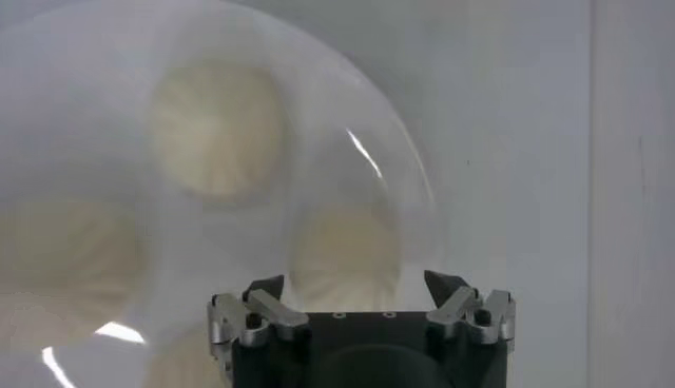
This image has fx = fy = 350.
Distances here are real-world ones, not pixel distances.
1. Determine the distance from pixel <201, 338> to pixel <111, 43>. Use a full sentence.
The distance separating pixel <201, 338> and pixel <111, 43> is roughly 18.0 centimeters.
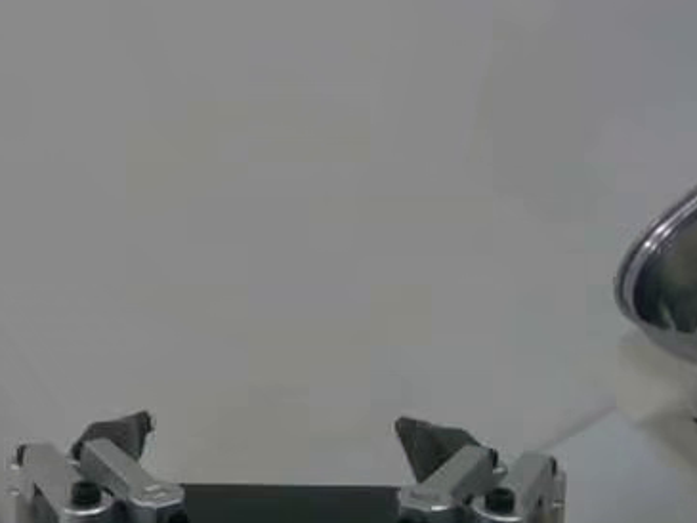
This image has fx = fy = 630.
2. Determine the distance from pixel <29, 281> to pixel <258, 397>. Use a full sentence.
The distance separating pixel <29, 281> and pixel <258, 397> is roughly 29.8 centimeters.
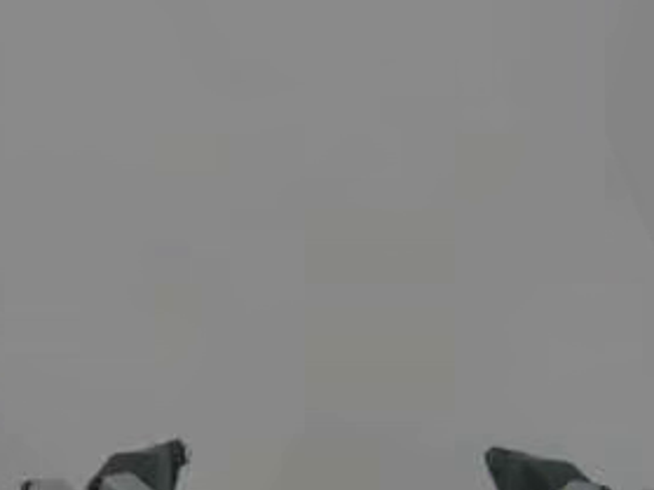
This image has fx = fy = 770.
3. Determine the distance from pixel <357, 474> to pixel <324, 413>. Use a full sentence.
The distance separating pixel <357, 474> and pixel <324, 413> is roughly 6.3 centimeters.
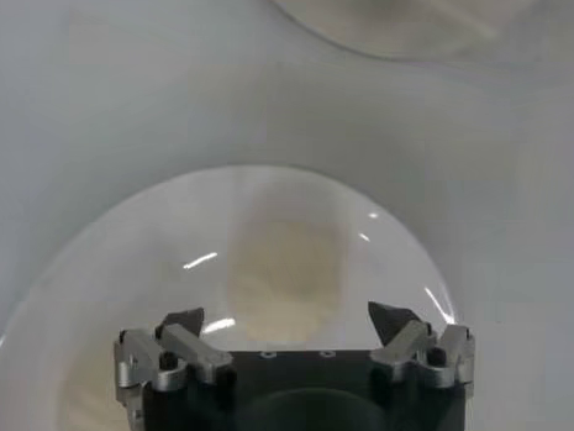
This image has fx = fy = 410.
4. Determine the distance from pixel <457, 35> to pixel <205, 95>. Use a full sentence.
The distance separating pixel <457, 35> and pixel <205, 95> is roughly 20.8 centimeters.
